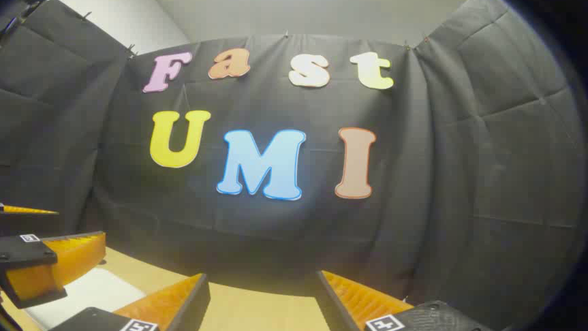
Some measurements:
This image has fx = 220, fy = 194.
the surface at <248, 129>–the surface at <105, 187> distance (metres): 0.850
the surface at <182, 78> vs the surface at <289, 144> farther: surface at <182, 78>
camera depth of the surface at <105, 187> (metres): 0.812
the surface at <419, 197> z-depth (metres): 0.757
